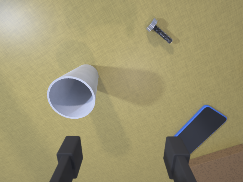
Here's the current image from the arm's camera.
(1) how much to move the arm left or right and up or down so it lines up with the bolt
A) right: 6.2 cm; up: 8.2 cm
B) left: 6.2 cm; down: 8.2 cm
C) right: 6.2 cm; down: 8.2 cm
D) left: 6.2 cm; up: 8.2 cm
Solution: A
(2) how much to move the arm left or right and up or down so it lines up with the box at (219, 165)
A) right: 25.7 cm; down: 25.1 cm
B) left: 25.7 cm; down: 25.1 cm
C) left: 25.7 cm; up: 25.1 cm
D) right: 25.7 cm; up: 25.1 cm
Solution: A
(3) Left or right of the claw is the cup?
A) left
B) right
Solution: A
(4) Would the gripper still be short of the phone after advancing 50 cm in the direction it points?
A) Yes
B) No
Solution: B
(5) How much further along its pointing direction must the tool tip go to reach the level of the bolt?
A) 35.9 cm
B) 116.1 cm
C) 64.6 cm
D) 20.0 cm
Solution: D
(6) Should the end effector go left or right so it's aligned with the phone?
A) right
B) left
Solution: A
